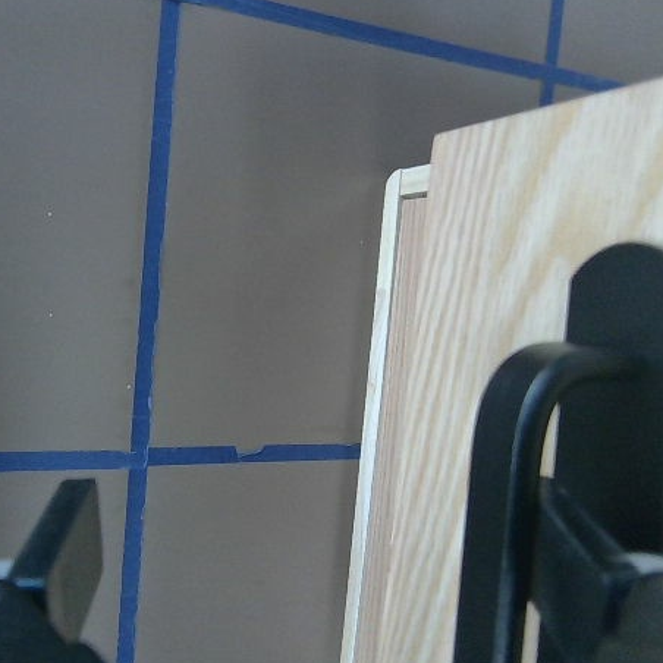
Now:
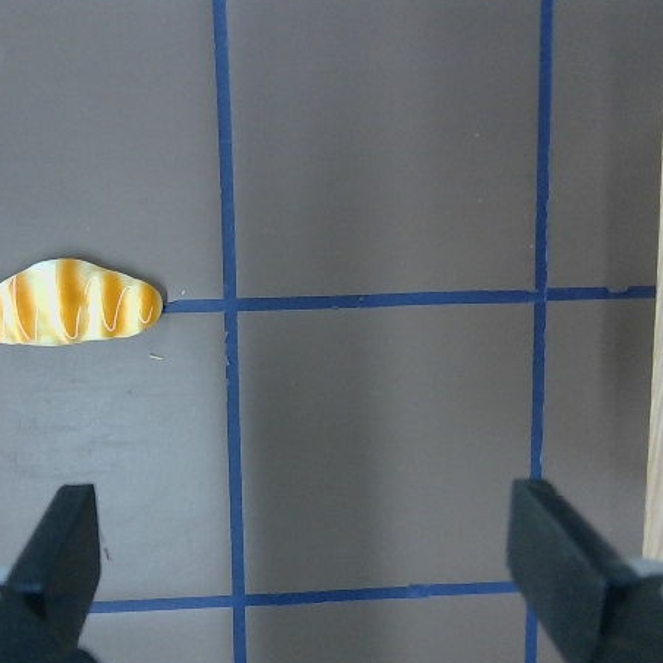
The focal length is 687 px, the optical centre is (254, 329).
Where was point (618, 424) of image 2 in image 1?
[243, 634]
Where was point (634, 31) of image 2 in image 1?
[289, 96]
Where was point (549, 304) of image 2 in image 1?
[150, 470]
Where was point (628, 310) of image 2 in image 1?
[265, 479]
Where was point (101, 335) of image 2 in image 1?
out of view
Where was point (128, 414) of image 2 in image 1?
out of view
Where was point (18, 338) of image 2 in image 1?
out of view
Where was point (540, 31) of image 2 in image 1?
[156, 71]
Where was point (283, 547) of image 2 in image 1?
out of view
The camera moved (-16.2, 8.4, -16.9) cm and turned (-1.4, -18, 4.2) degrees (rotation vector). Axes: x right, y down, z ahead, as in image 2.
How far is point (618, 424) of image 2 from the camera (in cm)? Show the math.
Match in image 1: (243, 634)
Lens distortion: small
With the camera's turn undone = (243, 634) rotated by (1.4, 18, -4.2) degrees = (487, 621)
Shift in y = 621 - 424 = 197 px
Pixels from centre = 621 - 329 = 292 px
Depth = (focal length * move down - pixels from centre * move ahead) / shift = (687 * 8.4 - 292 * (-16.9)) / 197 = (5770.8 - (-4934.8)) / 197 = 10705.6 / 197 = 54.3 cm
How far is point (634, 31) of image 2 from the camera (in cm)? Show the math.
Match in image 1: (289, 96)
Lens distortion: small
With the camera's turn undone = (289, 96) rotated by (1.4, 18, -4.2) degrees = (498, 51)
Shift in x = 498 - 634 = -136 px
Pixels from centre = 498 - 254 = 244 px
Depth = (focal length * move right - pixels from centre * move ahead) / shift = (687 * (-16.2) - 244 * (-16.9)) / (-136) = (-11129.4 - (-4123.6)) / (-136) = -7005.8 / (-136) = 51.5 cm
